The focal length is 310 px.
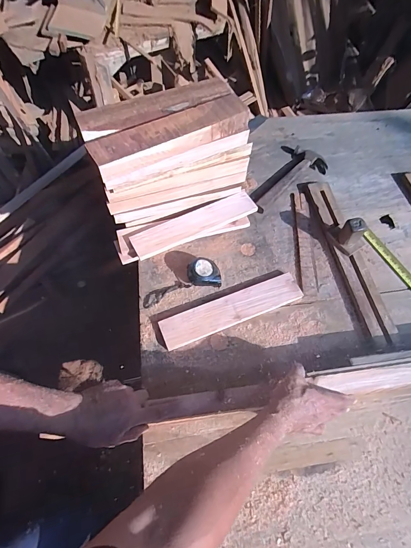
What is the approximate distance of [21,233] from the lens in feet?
4.153

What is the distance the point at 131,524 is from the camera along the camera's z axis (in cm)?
28.6

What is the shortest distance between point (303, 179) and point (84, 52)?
1.302 meters

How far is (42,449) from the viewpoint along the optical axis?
1.328 metres

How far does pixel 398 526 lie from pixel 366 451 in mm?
102

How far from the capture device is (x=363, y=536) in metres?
0.472

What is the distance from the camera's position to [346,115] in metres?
1.026

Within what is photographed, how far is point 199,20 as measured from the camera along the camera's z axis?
1.721 m

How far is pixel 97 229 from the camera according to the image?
1.341m

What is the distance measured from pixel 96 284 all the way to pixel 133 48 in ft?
3.873

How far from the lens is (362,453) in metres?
0.526

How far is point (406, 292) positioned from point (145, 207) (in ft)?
1.987

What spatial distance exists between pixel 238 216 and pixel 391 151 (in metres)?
0.560

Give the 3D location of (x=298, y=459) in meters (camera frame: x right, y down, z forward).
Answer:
(0.155, 0.307, 0.519)

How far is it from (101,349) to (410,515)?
122.6cm

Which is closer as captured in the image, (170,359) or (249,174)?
(170,359)

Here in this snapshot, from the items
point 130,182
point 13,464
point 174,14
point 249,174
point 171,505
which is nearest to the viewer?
point 171,505

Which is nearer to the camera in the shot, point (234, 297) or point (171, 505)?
point (171, 505)

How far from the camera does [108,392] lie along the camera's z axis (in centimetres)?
46.8

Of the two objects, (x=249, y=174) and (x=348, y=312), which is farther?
(x=249, y=174)

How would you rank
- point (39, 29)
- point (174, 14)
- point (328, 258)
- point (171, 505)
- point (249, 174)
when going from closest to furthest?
point (171, 505) → point (328, 258) → point (249, 174) → point (39, 29) → point (174, 14)

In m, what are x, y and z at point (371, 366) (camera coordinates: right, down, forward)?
(0.287, 0.160, 0.543)

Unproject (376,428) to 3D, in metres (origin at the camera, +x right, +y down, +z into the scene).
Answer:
(0.298, 0.270, 0.547)
